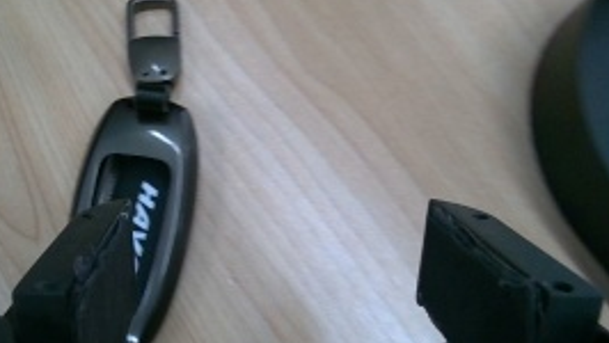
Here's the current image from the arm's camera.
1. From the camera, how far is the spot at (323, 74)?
20.4 centimetres.
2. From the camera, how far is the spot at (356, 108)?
20.0 centimetres.
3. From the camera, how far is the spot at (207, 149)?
18.7 centimetres.
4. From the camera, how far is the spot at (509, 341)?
7.5 centimetres.
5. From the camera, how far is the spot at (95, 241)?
7.7 centimetres.
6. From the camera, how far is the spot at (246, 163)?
18.7 centimetres.
